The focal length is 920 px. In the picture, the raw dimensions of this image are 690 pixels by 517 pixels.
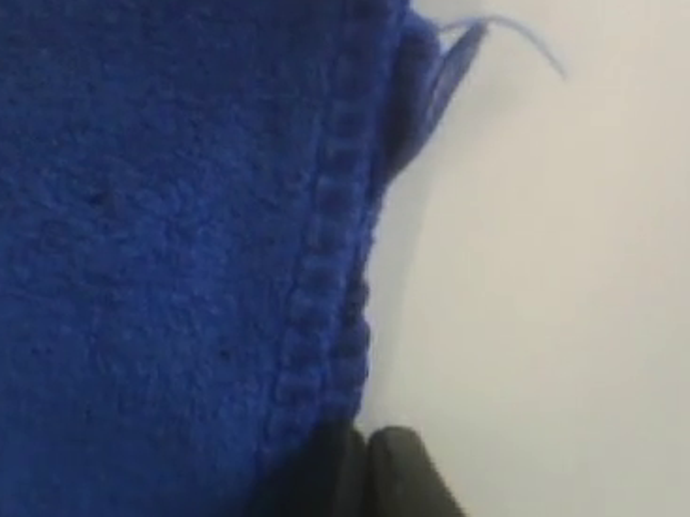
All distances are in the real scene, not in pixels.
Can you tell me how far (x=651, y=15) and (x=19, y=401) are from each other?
3.63 inches

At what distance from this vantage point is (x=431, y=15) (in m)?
0.119

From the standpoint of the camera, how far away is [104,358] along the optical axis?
111 mm

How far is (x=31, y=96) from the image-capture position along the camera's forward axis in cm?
10.9

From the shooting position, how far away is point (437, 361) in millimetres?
122

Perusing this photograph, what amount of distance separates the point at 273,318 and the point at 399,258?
0.066 feet

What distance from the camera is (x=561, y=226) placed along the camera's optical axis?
0.121m

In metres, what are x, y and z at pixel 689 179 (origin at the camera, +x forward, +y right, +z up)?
(0.120, 0.045, 0.010)

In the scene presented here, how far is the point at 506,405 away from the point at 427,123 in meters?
0.039

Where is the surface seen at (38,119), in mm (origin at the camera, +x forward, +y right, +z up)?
(110, -36, 16)

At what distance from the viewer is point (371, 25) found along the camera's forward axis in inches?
4.24

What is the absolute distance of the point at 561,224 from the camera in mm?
121

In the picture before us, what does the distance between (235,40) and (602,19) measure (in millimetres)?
47

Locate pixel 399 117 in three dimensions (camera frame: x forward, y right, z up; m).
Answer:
(0.111, 0.007, 0.017)

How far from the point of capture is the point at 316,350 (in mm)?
111

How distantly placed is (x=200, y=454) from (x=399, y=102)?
0.049m

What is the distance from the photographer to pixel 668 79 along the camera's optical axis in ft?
0.392

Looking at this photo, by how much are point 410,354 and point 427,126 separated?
3.0cm
